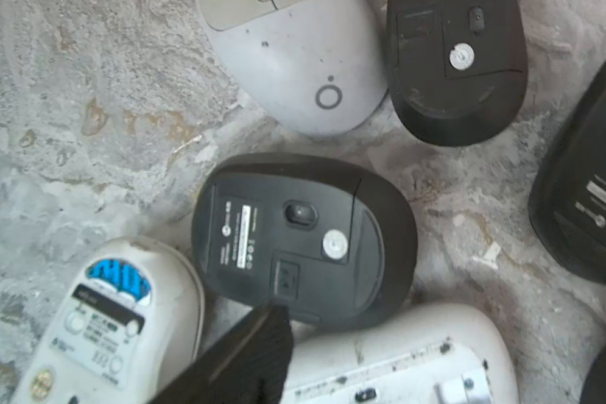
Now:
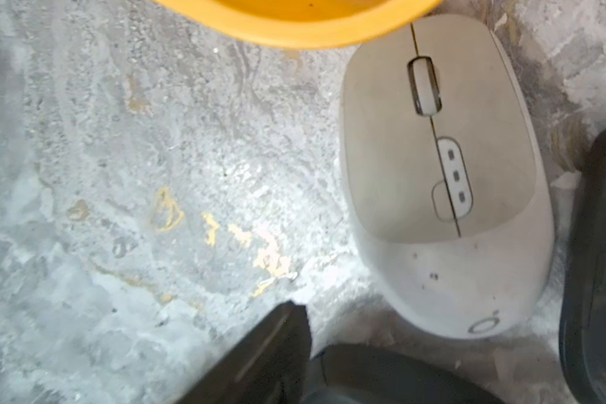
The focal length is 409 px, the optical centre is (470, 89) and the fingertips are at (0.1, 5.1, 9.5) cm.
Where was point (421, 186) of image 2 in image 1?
out of view
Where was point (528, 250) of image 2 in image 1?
[340, 23]
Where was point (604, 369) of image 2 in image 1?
[413, 87]
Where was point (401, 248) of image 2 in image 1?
[236, 30]
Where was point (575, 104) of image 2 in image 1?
out of view
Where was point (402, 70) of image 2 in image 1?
out of view
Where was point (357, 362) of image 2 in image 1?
[242, 158]
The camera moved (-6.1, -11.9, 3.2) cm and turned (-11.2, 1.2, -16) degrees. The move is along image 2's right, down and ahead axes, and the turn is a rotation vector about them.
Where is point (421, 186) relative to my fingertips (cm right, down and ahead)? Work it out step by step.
Match in image 1: out of view, so can't triangulate
Estimated depth ≈ 12.1 cm
Right of the camera ≈ -1.5 cm
Down from the camera ≈ 2.7 cm
From the fingertips = (right, down, depth) - fingertips = (-1.5, 2.7, 12.1) - (0.1, 5.1, 9.5) = (-1.6, -2.4, 2.6) cm
Between the fingers? no
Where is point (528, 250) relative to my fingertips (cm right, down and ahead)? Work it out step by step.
Match in image 1: (340, 23)
Lens distortion: small
Without the rotation = (340, 23) rotated by (11.2, -1.2, 16) degrees = (359, -100)
Shift in y = -100 - 250 = -350 px
Pixels from centre = -100 - 89 = -189 px
Depth = (focal length × move down - pixels from centre × move ahead) / shift = (409 × (-11.9) - (-189) × 3.2) / (-350) = (-4867.1 - (-604.8)) / (-350) = -4262.3 / (-350) = 12.2 cm
Right of the camera ≈ 1.7 cm
Down from the camera ≈ 4.5 cm
From the fingertips = (right, down, depth) - fingertips = (1.7, 4.5, 12.2) - (0.1, 5.1, 9.5) = (1.6, -0.6, 2.7) cm
Between the fingers? no
